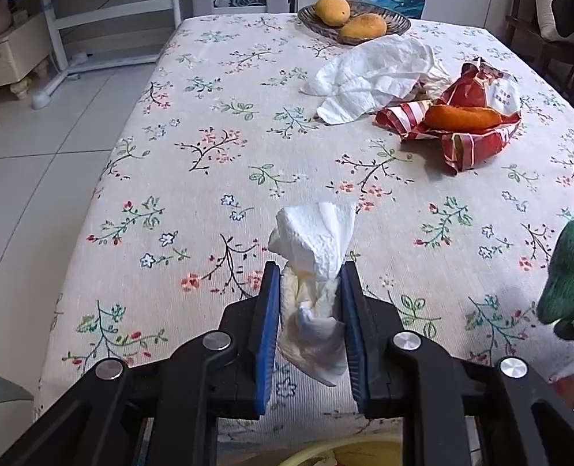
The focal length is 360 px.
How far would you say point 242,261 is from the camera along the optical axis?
7.71 inches

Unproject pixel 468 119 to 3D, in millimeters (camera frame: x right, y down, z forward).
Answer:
(142, -86, 242)

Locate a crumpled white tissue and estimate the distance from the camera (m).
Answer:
(313,246), 0.117 m

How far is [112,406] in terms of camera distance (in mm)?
61

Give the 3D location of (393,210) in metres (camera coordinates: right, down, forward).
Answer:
(0.068, -0.013, 0.222)

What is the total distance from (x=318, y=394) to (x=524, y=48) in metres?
1.50

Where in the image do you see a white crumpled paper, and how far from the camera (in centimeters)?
(371, 79), 28.9 centimeters

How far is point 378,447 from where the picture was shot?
1.066 ft

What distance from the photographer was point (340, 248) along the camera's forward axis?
0.12m

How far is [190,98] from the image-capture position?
304mm

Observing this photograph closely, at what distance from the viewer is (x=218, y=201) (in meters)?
0.22

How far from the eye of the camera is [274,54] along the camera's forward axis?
0.36 m

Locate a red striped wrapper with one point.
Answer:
(457, 131)

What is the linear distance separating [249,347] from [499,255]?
17.9cm

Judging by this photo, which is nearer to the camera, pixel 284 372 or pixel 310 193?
pixel 284 372

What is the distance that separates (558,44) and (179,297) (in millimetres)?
1422

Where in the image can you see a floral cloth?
(221, 166)

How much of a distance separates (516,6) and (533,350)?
59.71 inches

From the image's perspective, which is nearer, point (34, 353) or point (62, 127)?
point (34, 353)

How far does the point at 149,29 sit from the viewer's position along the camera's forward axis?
4.274ft

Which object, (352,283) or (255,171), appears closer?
(352,283)
